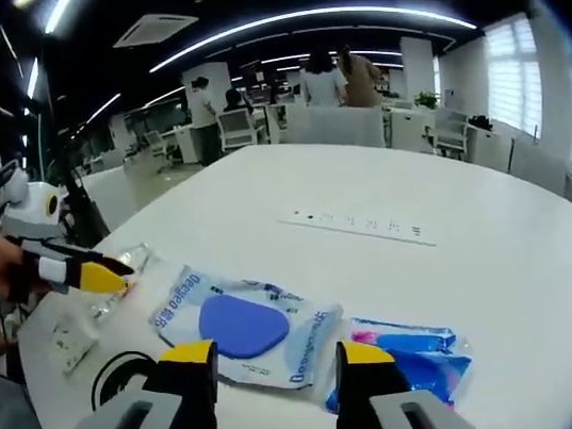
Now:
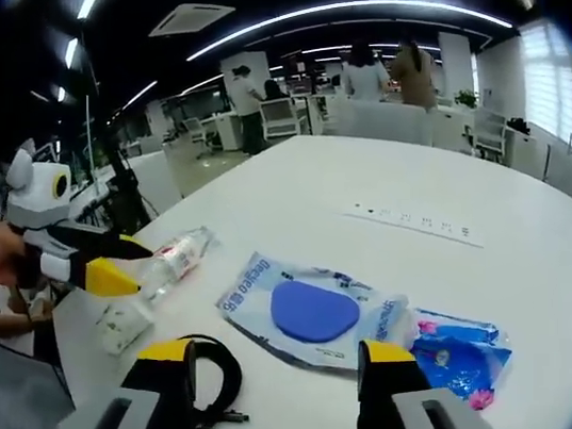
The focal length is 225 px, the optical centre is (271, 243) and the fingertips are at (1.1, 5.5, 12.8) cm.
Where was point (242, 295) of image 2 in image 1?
[172, 311]
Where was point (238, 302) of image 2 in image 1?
[168, 318]
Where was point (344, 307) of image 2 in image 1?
[273, 320]
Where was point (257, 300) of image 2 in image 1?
[186, 316]
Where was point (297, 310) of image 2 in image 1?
[225, 325]
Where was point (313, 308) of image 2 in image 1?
[241, 322]
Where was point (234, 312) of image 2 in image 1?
[165, 328]
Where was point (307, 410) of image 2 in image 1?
[234, 427]
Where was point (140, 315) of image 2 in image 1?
[84, 333]
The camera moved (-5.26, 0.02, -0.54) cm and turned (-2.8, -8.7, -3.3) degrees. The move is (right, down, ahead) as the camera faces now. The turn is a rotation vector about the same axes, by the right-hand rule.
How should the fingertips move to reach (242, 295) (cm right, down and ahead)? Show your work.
In image 1: (172, 311)
Lens distortion: too large to triangulate
Depth by eye ≈ 28.5 cm
Right of the camera ≈ -3.7 cm
Down from the camera ≈ 6.8 cm
From the fingertips = (right, down, depth) - fingertips = (-3.7, 6.8, 28.5) - (1.1, 5.5, 12.8) = (-4.8, 1.3, 15.7) cm
Would the fingertips close on that exact spot? no
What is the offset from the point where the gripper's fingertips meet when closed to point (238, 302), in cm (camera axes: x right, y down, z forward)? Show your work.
In image 1: (168, 318)
Lens distortion: too large to triangulate
Depth by eye ≈ 27.9 cm
Right of the camera ≈ -4.2 cm
Down from the camera ≈ 7.7 cm
From the fingertips = (right, down, depth) - fingertips = (-4.2, 7.7, 27.9) - (1.1, 5.5, 12.8) = (-5.3, 2.2, 15.1) cm
Would the fingertips close on that exact spot? no
